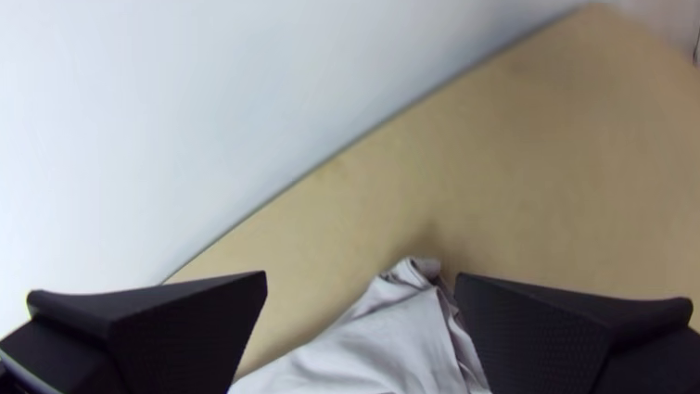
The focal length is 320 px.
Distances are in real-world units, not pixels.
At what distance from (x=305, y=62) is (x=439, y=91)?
22.4 cm

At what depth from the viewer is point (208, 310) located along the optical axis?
2.70 inches

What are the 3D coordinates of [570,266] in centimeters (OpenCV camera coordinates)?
(21.5, 6.9, 25.5)

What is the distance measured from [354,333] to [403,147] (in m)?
0.23

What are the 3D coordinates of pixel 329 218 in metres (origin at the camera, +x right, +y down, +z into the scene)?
(-0.025, 0.026, 0.394)

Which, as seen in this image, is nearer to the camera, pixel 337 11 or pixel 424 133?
pixel 337 11

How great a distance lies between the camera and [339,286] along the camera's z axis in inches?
13.58

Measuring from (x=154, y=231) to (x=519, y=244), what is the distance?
472mm

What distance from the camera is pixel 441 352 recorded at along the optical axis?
9.09 inches

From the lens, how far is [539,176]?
0.31m

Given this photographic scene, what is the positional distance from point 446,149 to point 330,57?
179mm

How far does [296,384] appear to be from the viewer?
294mm

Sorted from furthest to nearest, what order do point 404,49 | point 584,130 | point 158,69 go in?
1. point 404,49
2. point 584,130
3. point 158,69

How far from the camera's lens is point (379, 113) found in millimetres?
452

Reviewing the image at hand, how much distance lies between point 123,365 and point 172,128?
347 mm

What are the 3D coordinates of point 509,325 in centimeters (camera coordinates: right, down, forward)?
(4.1, 3.4, 7.1)

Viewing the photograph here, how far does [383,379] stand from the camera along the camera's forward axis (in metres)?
0.24

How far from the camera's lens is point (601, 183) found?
0.904 feet

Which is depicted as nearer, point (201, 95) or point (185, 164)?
point (201, 95)

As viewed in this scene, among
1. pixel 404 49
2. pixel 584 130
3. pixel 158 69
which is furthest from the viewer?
pixel 404 49

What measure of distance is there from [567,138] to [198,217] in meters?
0.51

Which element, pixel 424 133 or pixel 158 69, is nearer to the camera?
pixel 158 69

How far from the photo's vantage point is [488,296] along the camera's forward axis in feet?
0.28
